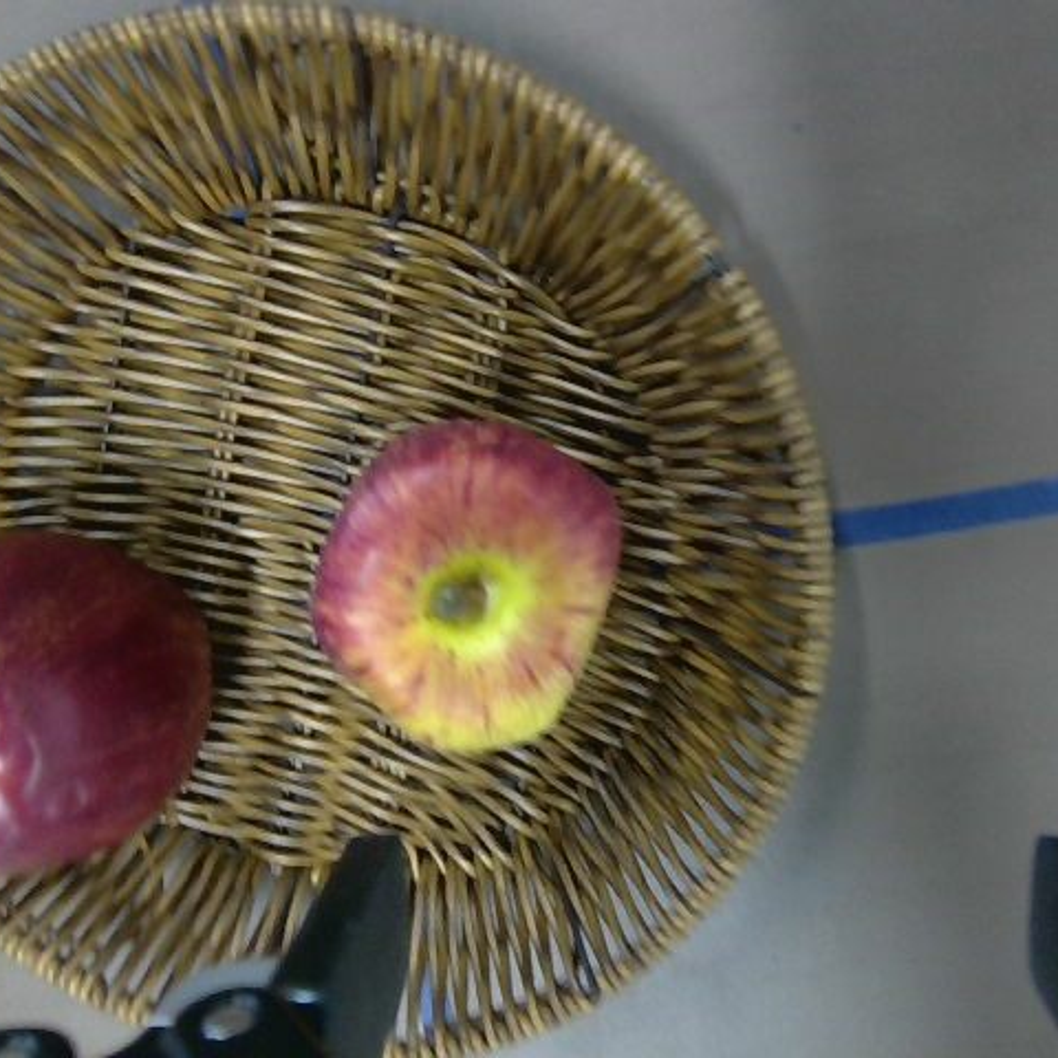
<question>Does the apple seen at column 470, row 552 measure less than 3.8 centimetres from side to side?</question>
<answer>Nope</answer>
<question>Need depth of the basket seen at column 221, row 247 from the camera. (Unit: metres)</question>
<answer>0.265 metres</answer>
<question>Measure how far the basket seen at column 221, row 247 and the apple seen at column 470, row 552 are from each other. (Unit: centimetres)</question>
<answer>11.5 centimetres</answer>
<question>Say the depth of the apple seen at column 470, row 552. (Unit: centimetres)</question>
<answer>21.9 centimetres</answer>
